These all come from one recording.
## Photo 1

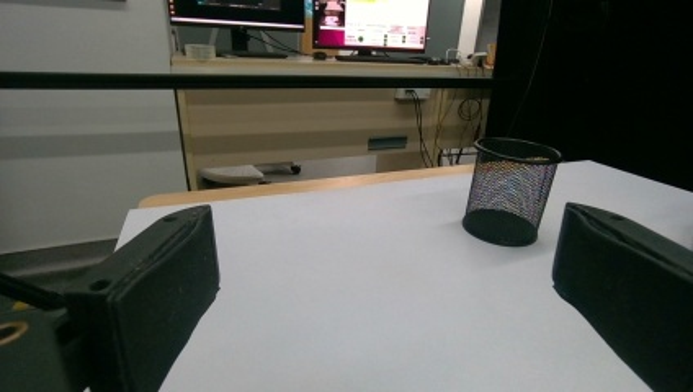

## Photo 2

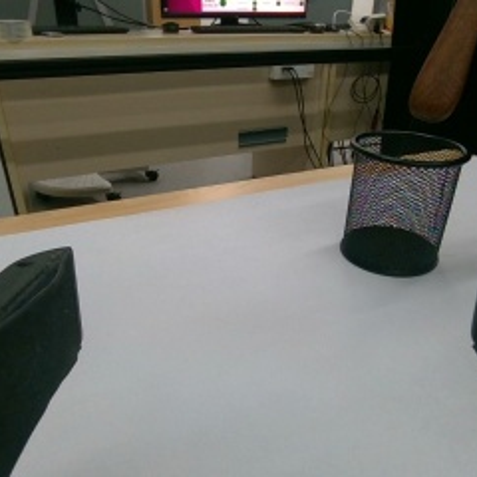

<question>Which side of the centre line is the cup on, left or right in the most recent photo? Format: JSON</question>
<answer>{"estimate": "right"}</answer>
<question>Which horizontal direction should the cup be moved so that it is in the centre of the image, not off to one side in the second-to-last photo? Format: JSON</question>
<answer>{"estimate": "left"}</answer>
